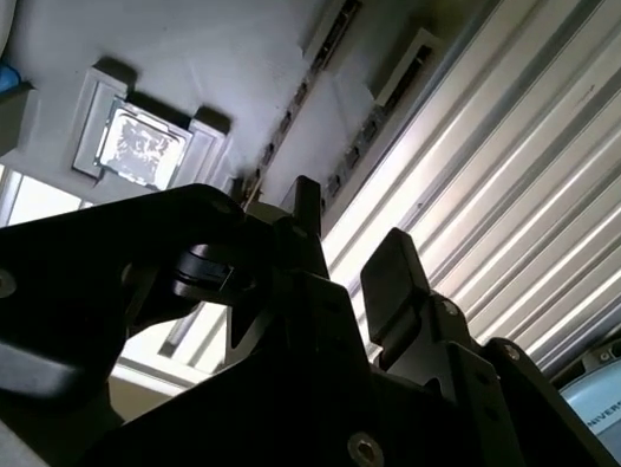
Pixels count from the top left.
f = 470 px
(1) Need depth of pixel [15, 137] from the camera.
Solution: The depth of pixel [15, 137] is 8.9 in.
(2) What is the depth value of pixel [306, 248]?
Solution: The distance between the lens and pixel [306, 248] is 4.4 in.
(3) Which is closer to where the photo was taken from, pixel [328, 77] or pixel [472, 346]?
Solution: Of pixel [328, 77] and pixel [472, 346], the one in front from the camera's view is pixel [472, 346].
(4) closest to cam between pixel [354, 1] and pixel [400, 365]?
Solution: Of pixel [354, 1] and pixel [400, 365], the shallower in depth is pixel [400, 365].
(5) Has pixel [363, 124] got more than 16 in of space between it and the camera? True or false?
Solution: False
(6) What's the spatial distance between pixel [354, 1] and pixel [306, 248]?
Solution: The distance separating pixel [354, 1] and pixel [306, 248] is roughly 4.6 in.
